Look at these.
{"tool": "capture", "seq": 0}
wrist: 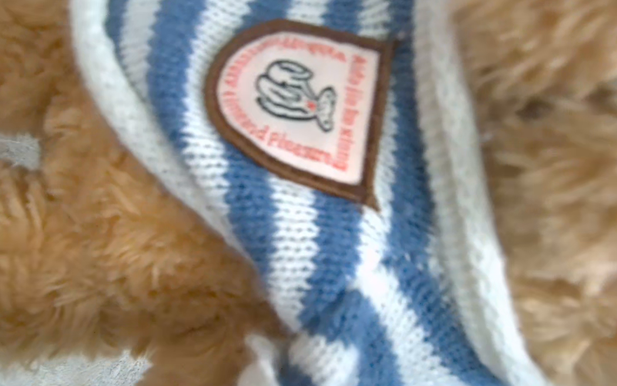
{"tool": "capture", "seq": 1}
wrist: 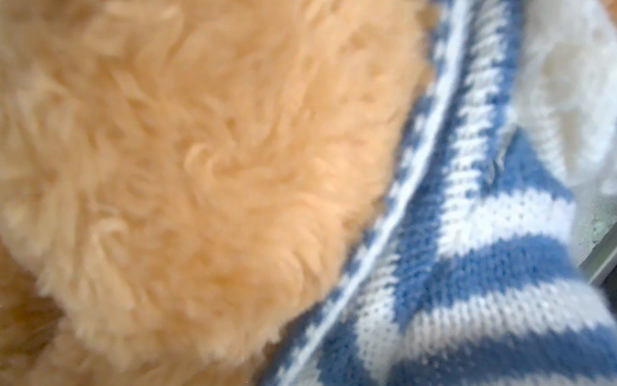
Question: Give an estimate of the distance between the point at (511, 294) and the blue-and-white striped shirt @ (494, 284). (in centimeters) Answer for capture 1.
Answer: approx. 0.3cm

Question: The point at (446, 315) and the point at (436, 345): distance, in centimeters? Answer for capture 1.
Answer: approx. 0.5cm

